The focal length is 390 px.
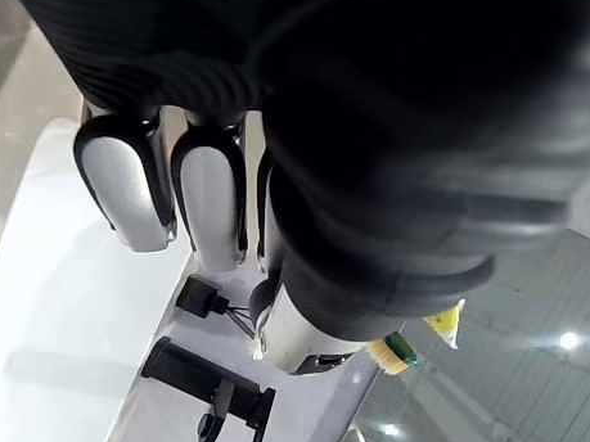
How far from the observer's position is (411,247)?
0.07 metres

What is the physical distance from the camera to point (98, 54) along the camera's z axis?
73 millimetres

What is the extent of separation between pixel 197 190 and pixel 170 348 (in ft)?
1.69

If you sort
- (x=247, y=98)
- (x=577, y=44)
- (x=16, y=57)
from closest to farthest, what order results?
(x=577, y=44) → (x=247, y=98) → (x=16, y=57)

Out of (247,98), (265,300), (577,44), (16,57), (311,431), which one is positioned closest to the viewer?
(577,44)

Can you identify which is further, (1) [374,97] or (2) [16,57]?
(2) [16,57]

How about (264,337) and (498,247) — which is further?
(264,337)

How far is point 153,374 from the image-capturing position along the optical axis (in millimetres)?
531

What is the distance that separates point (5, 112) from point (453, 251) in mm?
180

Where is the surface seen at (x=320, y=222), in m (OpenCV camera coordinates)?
(0.005, 0.001, 0.072)

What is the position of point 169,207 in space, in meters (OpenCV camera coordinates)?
(-0.034, -0.003, 0.103)

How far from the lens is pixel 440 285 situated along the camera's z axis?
72 mm

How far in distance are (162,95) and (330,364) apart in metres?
0.09

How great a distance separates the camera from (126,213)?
99 mm

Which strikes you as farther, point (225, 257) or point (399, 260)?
point (225, 257)

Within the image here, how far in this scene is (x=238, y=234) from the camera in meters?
0.11

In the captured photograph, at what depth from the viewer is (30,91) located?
167mm

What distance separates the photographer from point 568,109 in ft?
0.17

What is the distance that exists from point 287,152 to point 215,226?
1.84 inches

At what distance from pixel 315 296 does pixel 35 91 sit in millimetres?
164

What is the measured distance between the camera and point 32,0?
66 mm

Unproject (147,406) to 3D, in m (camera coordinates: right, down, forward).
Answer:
(-0.221, 0.279, 0.541)

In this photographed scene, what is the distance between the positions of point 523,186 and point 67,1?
0.08 m
